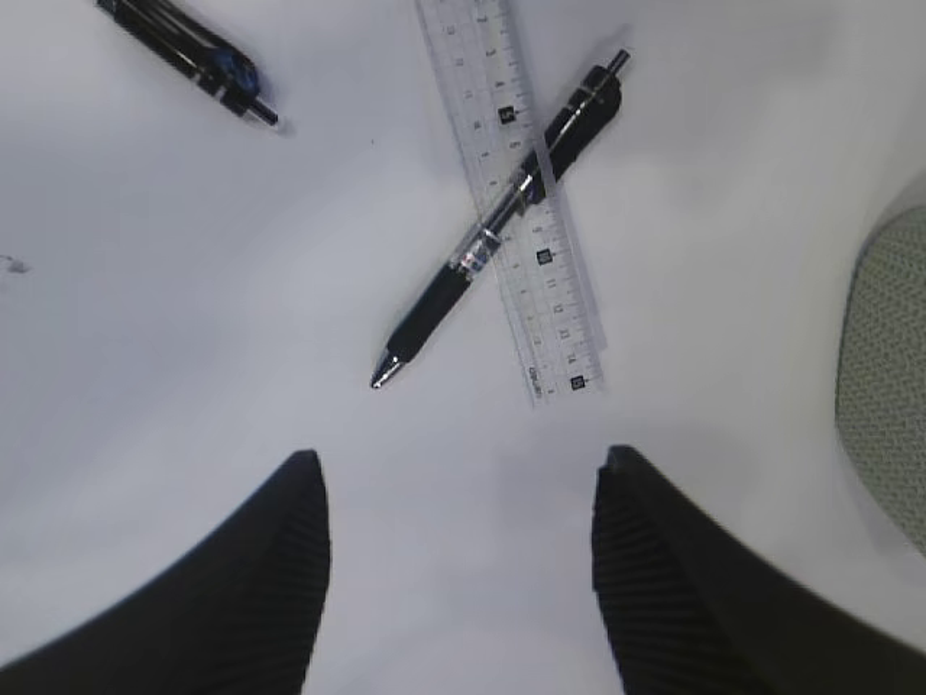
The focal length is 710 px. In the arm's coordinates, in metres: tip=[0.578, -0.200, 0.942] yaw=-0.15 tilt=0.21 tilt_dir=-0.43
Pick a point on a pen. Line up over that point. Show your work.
Pen: at (200, 54)
Where the gripper would land: (367, 201)
Error right in the picture ≈ -0.047 m
Error up in the picture ≈ 0.049 m
Picture right, in the arm's axes = (cos(yaw), sin(yaw)) = (cos(-0.15), sin(-0.15)) = (0.989, -0.149)
Picture up, in the arm's axes = (-sin(yaw), cos(yaw)) = (0.149, 0.989)
Move = error right * picture right + error up * picture up = -0.047 * (0.989, -0.149) + 0.049 * (0.149, 0.989) = (-0.039, 0.055) m
New position = tip + move = (0.578, -0.200) + (-0.039, 0.055) = (0.539, -0.145) m
Length of the move = sqrt((-0.039)^2 + 0.055^2) = 0.067 m
Lined up before moving (within 0.02 m)? 0.067 >= 0.02, so no
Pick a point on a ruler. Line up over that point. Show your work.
Ruler: at (470, 35)
Where the gripper would land: (367, 201)
Error right in the picture ≈ 0.037 m
Error up in the picture ≈ 0.052 m
Picture right, in the arm's axes = (cos(yaw), sin(yaw)) = (cos(-0.15), sin(-0.15)) = (0.989, -0.149)
Picture up, in the arm's axes = (-sin(yaw), cos(yaw)) = (0.149, 0.989)
Move = error right * picture right + error up * picture up = 0.037 * (0.989, -0.149) + 0.052 * (0.149, 0.989) = (0.044, 0.046) m
New position = tip + move = (0.578, -0.200) + (0.044, 0.046) = (0.622, -0.154) m
Length of the move = sqrt(0.044^2 + 0.046^2) = 0.064 m
Lined up before moving (within 0.02 m)? 0.064 >= 0.02, so no
